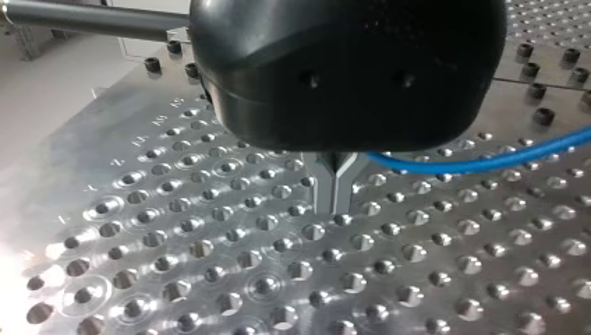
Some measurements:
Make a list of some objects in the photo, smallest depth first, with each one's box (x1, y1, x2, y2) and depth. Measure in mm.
black bolt: [534, 107, 555, 126]; 230 mm
black bolt: [527, 82, 546, 99]; 252 mm
black bolt: [185, 63, 199, 78]; 272 mm
black bolt: [523, 63, 539, 77]; 274 mm
black bolt: [144, 57, 162, 73]; 279 mm
black bolt: [562, 49, 580, 64]; 291 mm
black bolt: [517, 43, 534, 57]; 296 mm
black bolt: [167, 40, 181, 54]; 301 mm
black metal tube: [0, 0, 188, 40]; 436 mm

